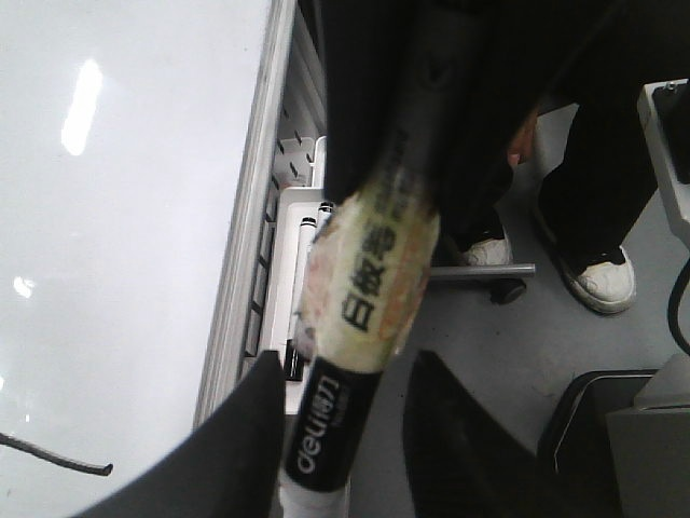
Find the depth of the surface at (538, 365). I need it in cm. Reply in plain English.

It's roughly 103.5 cm from the lens.

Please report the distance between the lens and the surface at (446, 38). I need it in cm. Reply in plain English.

Maybe 8.1 cm.

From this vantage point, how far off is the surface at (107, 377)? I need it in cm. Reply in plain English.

24.2 cm from the camera.

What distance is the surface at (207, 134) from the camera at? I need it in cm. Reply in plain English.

Close to 31.4 cm.

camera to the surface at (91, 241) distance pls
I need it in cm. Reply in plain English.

Close to 25.5 cm.

